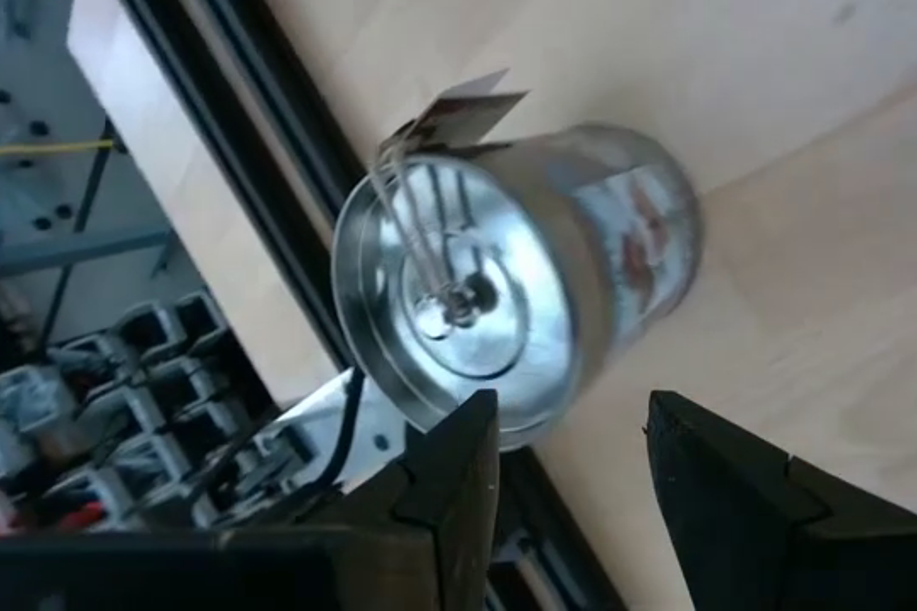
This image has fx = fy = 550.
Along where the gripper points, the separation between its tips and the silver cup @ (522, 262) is 24mm.
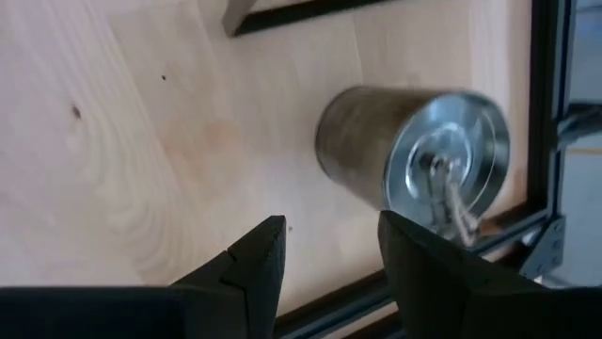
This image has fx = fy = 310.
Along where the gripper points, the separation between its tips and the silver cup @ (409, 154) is 47mm.
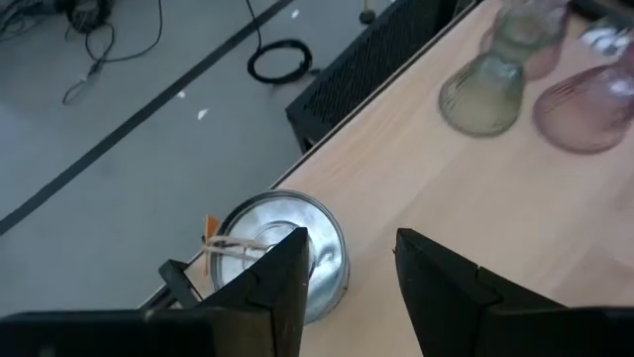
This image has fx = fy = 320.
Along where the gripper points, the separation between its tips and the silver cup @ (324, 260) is 50mm.
